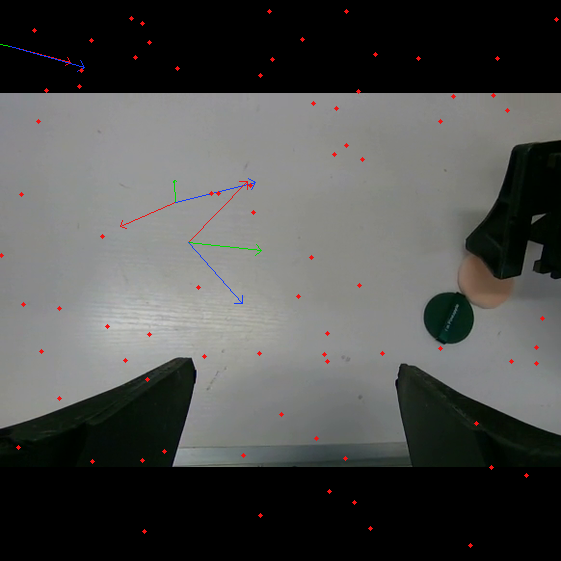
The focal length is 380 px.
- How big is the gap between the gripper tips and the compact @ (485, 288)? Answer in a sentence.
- The distance separating the compact @ (485, 288) from the fingertips is 0.307 meters.
